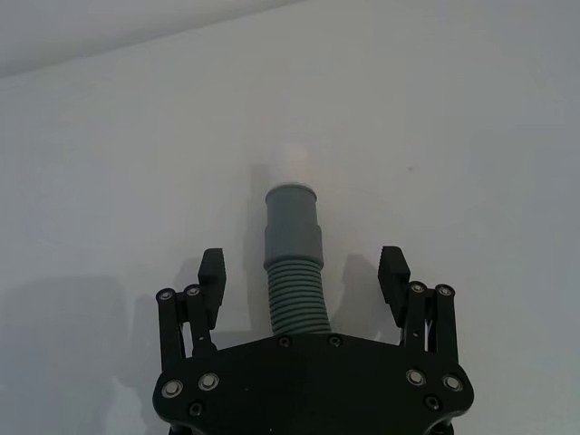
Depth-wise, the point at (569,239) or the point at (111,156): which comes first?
point at (569,239)
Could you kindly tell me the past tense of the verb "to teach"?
Taught
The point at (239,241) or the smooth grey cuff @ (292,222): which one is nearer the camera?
smooth grey cuff @ (292,222)
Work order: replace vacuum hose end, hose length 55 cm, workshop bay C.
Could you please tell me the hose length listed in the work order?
The listed hose length is 55 cm.
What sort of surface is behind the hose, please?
A plain, whitish surface
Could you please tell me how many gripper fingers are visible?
There are two gripper fingers visible.
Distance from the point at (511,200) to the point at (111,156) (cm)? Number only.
25.9
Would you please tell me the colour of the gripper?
Black
